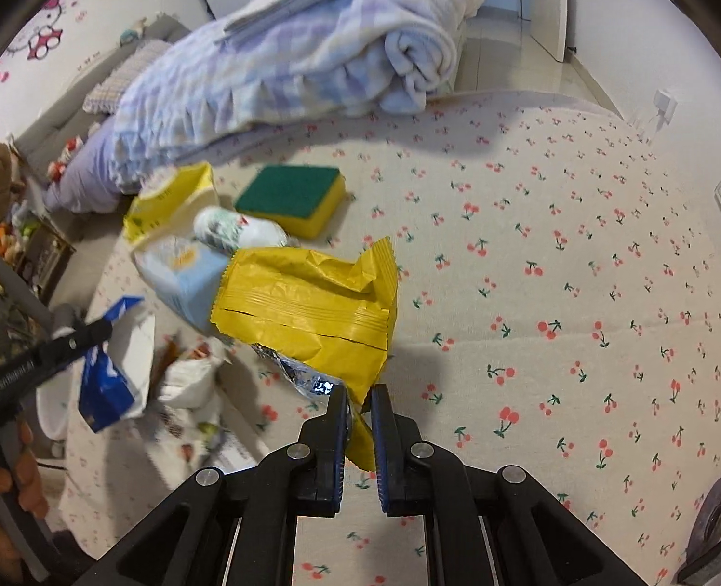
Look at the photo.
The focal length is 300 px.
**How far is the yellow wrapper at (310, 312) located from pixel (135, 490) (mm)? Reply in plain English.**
Taking depth into account, the yellow wrapper at (310, 312) and pixel (135, 490) are 248 millimetres apart.

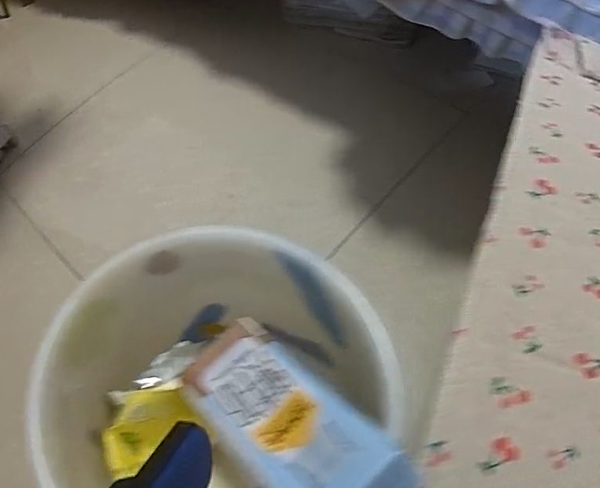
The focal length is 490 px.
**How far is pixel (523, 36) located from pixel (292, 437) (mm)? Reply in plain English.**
Taking depth into account, pixel (523, 36) and pixel (292, 437) are 452 millimetres apart.

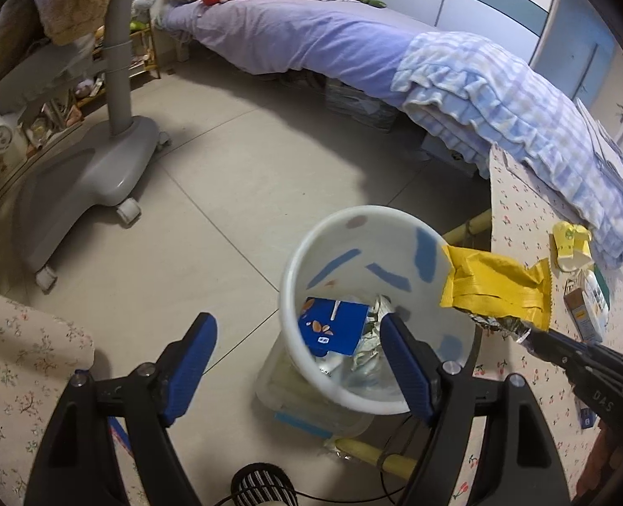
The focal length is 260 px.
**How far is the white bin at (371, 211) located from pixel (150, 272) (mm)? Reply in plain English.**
Taking depth into account, the white bin at (371, 211) and pixel (150, 272) are 487 millimetres apart.

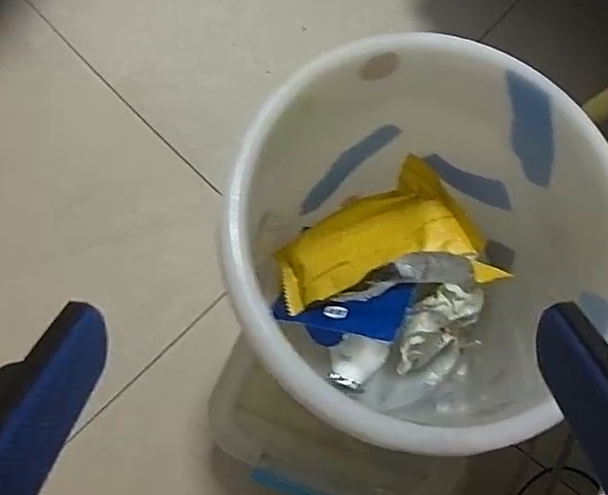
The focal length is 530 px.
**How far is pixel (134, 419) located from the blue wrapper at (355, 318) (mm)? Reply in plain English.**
Taking depth into account, pixel (134, 419) and the blue wrapper at (355, 318) are 269 millimetres apart.

